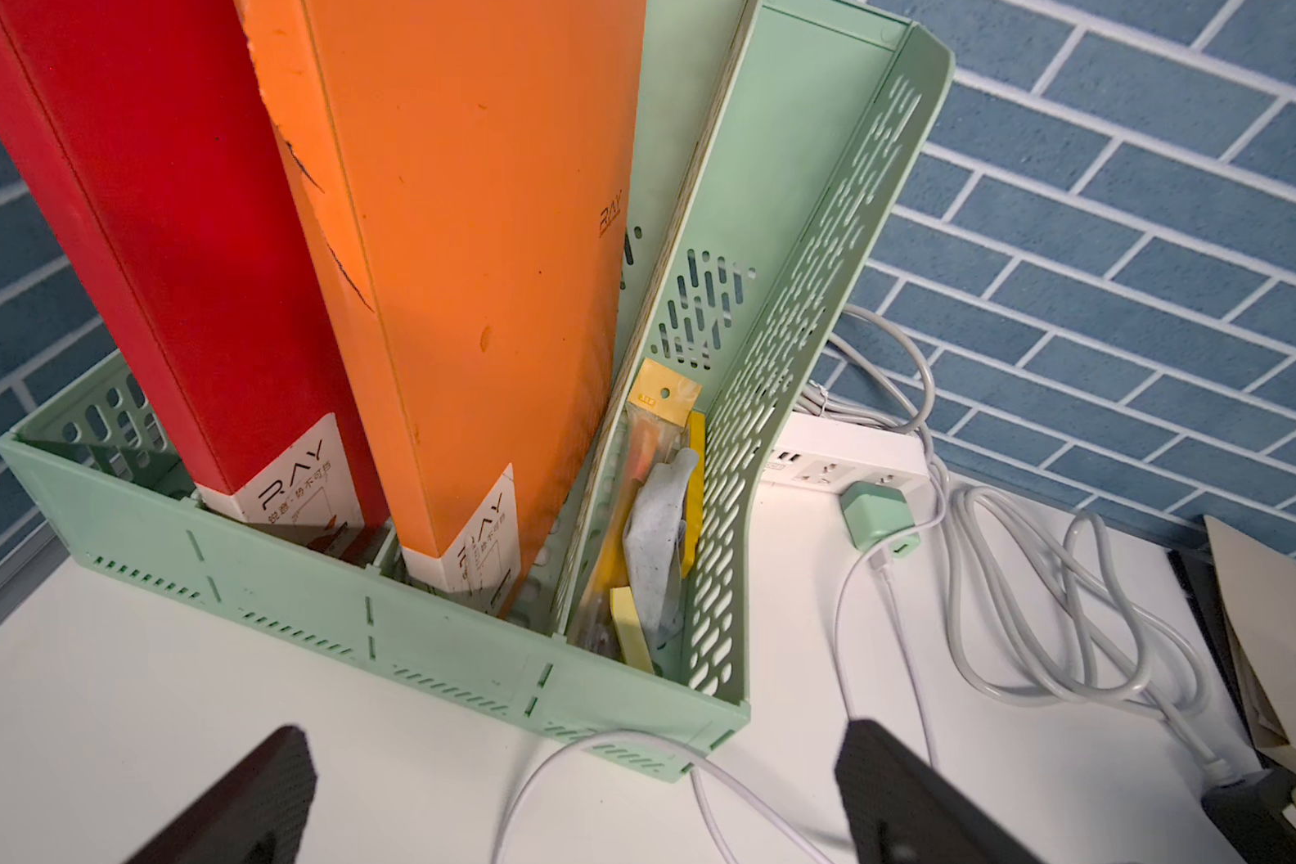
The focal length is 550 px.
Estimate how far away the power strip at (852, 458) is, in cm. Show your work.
Physical size ≈ 4.8 cm
Opposite edges: (846, 488), (859, 425)
Size in pixels = sqrt((859 - 846)^2 + (488 - 425)^2) = 64 px
Distance from the camera = focal length * physical size / size in pixels = 550 * 4.8 / 64 = 41.2 cm
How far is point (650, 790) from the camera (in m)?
0.277
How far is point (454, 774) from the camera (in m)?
0.263
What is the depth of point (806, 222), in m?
0.340
